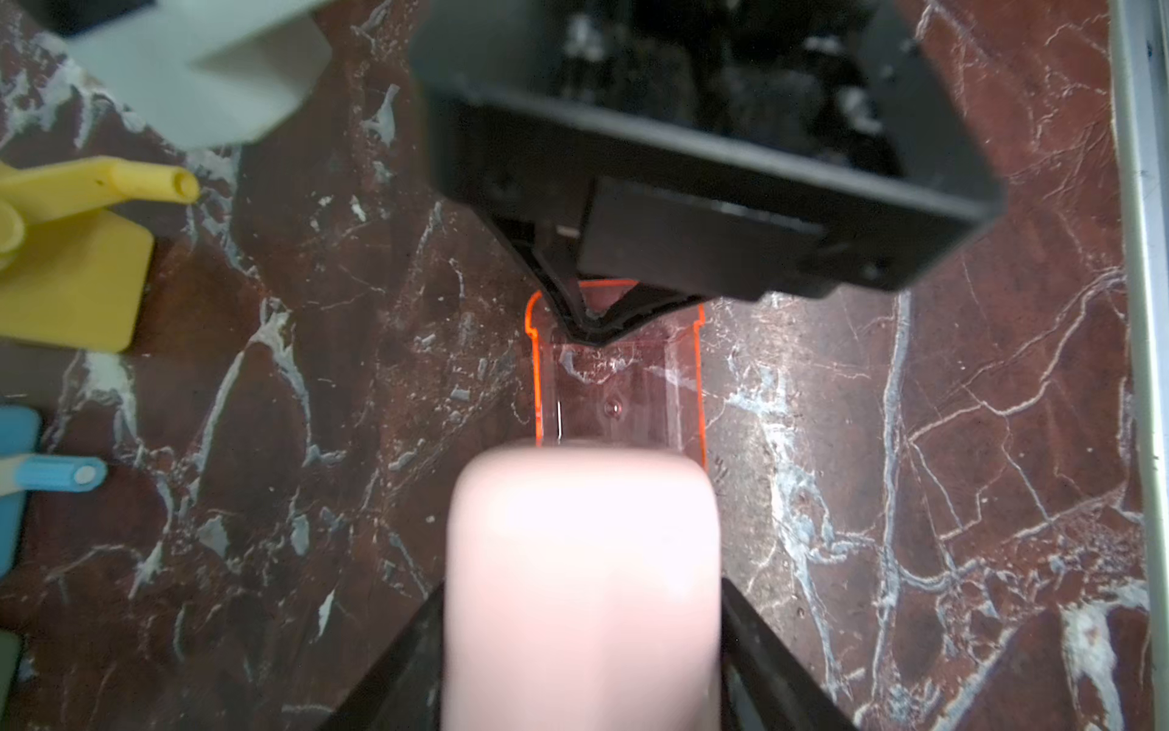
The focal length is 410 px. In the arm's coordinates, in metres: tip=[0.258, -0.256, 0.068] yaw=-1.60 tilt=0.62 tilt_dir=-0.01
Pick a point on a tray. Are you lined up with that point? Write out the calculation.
Tray: at (616, 393)
Spot straight below the gripper: (584, 594)
Offset right in the image: about 0.012 m
Offset up in the image: about 0.048 m
Image right, in the arm's axes = (cos(yaw), sin(yaw)) = (cos(-1.60), sin(-1.60)) = (-0.029, -1.000)
Image up, in the arm's axes = (-sin(yaw), cos(yaw)) = (1.000, -0.029)
Move = offset right * image right + offset up * image up = 0.012 * (-0.029, -1.000) + 0.048 * (1.000, -0.029) = (0.048, -0.013) m
New position = tip + move = (0.258, -0.256) + (0.048, -0.013) = (0.306, -0.269) m
Distance to move = sqrt(0.048^2 + (-0.013)^2) = 0.050 m
Lined up (within 0.02 m)? 0.050 >= 0.02, so no
